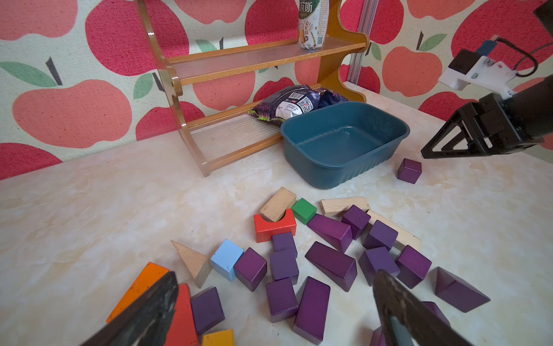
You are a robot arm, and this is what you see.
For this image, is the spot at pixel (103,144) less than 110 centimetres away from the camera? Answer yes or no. yes
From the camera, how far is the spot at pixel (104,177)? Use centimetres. 37.5
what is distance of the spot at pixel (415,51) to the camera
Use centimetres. 59.0
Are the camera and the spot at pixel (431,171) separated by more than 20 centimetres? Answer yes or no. yes
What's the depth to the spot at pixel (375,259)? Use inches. 9.2
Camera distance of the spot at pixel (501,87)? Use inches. 9.5
